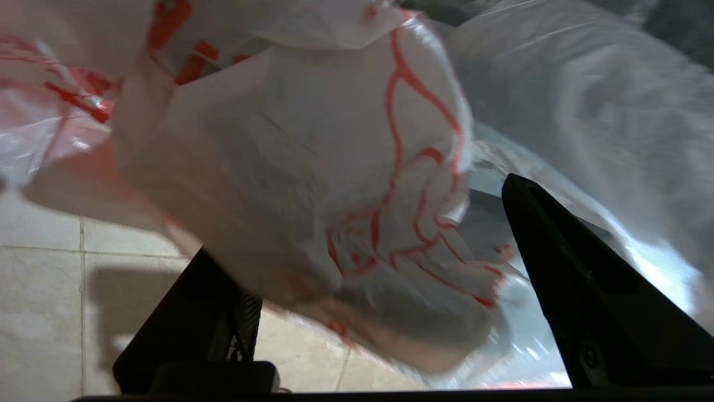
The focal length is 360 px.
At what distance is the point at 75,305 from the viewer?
360 millimetres

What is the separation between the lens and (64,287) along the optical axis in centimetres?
34.9

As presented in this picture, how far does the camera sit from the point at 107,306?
1.213ft

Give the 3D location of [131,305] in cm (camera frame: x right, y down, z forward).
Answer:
(-23.6, 10.4, 37.7)

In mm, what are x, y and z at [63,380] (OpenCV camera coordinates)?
(-318, 189, 391)

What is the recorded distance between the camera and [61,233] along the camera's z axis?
1.081 ft

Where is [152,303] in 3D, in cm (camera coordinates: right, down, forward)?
(-21.9, 10.4, 38.4)

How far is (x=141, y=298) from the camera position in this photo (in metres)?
0.377

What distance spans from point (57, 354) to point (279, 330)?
0.228m

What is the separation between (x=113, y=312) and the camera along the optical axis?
375 millimetres

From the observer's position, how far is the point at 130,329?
0.388m

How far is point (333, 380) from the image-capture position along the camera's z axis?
1.679ft

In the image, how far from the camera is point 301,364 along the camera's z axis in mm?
481
